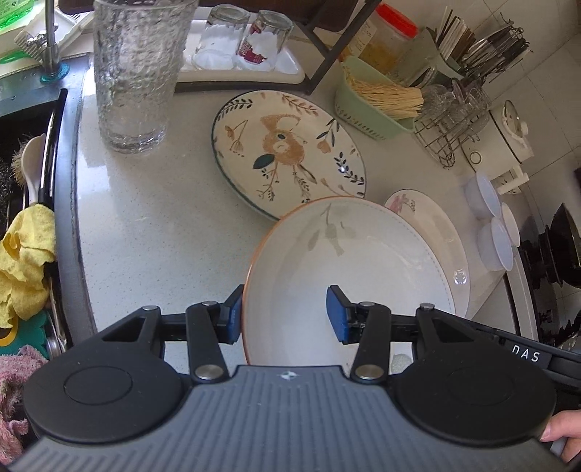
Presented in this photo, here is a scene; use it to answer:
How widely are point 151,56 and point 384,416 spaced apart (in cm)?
22.2

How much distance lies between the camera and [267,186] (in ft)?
0.902

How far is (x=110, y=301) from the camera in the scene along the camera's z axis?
0.177 metres

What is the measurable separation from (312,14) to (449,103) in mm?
320

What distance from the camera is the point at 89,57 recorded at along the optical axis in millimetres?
236

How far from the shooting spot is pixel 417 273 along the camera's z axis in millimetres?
204

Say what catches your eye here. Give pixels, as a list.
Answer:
- sink (22, 182)
- wire rack (450, 123)
- tall textured glass (138, 73)
- yellow cloth (25, 261)

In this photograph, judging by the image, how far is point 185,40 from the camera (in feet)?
0.531

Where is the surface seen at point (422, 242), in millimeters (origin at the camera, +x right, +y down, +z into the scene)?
(109, 11, 205)

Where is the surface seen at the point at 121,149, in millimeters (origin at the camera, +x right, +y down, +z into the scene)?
(-162, -76, 217)

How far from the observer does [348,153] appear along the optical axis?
0.329m

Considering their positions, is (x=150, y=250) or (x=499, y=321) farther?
(x=499, y=321)

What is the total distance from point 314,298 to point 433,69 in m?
0.529

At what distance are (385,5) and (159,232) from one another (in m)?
0.532

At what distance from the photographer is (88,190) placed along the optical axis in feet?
0.643

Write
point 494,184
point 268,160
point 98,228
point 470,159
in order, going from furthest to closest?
point 494,184, point 470,159, point 268,160, point 98,228

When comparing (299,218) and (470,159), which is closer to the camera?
(299,218)

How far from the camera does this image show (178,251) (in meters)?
0.218
